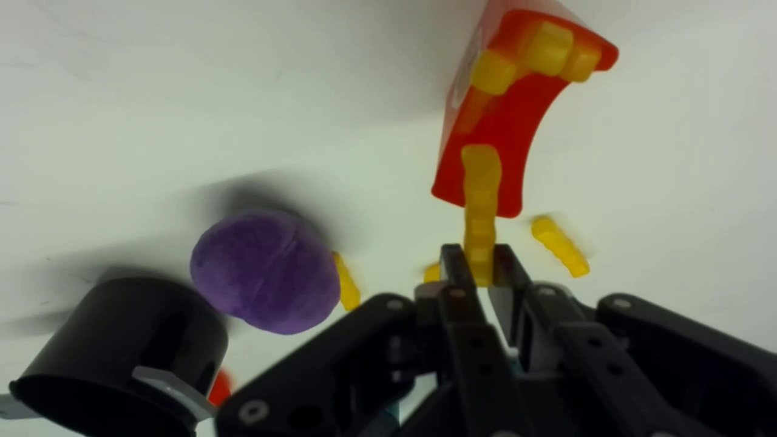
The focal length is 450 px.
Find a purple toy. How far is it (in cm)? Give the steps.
Location: (263, 269)
Edges: (201, 237), (338, 299)
Span in pixels = √((338 − 201)² + (299 − 237)²) = 150 px
True span ≈ 8.6 cm
Distance from the camera = focal length × true span ÷ span in pixels = 450 × 8.6 ÷ 150 = 25.8 cm
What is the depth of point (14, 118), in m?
0.241
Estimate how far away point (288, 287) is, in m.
0.245
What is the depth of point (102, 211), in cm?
28.7
